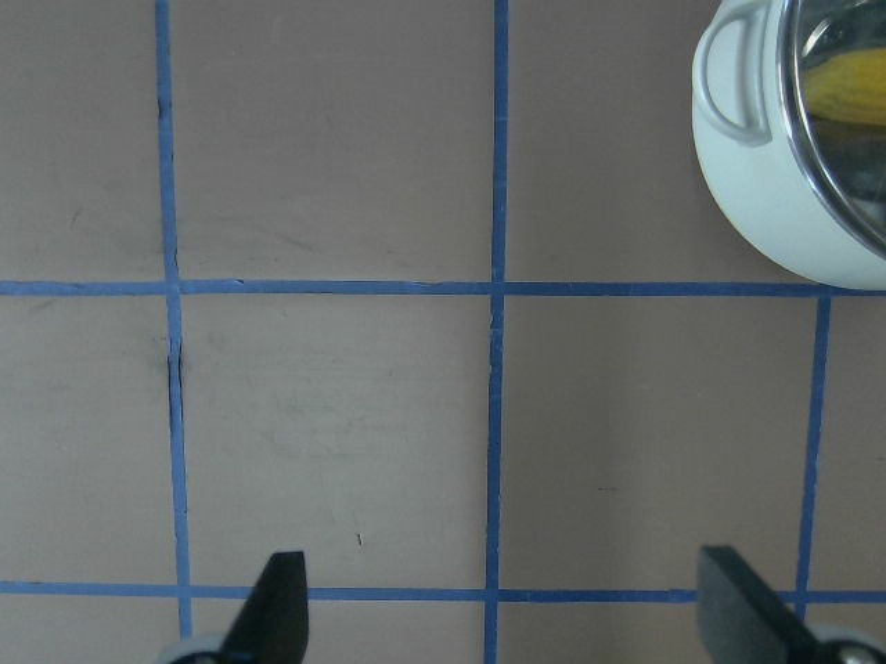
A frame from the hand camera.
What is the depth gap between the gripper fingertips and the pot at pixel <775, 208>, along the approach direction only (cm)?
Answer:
approx. 22cm
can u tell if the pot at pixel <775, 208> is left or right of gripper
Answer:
right
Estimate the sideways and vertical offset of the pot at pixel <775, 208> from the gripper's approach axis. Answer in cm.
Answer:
right: 18cm, up: 11cm
